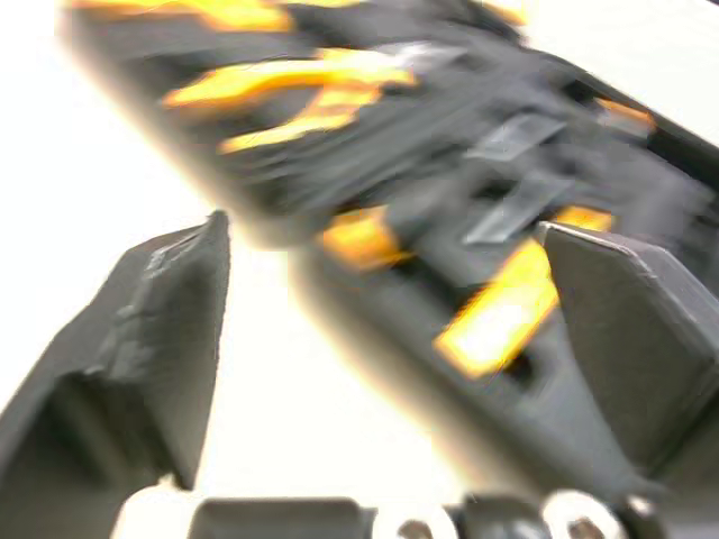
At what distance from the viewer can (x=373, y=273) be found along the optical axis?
163 millimetres

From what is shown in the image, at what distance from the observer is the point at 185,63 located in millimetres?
215

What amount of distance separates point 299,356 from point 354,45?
7.52 inches

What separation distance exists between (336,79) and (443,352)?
155 millimetres

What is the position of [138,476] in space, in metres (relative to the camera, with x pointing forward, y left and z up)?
(0.064, 0.033, -0.031)

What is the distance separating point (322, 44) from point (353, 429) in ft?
0.699

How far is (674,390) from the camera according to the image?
0.200 ft

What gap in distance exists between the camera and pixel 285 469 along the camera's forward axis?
126 millimetres

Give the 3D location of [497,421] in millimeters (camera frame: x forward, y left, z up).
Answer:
(127, -40, -44)

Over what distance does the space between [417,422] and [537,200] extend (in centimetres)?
11.7

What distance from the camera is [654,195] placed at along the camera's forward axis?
9.10 inches

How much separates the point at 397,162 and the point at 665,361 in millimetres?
149

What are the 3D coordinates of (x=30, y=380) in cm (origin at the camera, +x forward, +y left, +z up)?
(5.5, 4.1, -1.4)

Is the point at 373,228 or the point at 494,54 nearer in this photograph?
the point at 373,228

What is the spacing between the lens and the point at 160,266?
0.067m

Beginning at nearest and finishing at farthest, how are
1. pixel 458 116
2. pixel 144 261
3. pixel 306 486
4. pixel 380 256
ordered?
pixel 144 261 < pixel 306 486 < pixel 380 256 < pixel 458 116

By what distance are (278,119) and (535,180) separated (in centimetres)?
12.3

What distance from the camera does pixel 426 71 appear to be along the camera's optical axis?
24.8 cm

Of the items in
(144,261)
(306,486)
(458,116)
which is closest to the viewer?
(144,261)

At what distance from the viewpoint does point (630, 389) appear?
69mm

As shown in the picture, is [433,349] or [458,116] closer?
[433,349]

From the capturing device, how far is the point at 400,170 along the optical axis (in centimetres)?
19.3

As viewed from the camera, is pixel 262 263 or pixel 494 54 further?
pixel 494 54
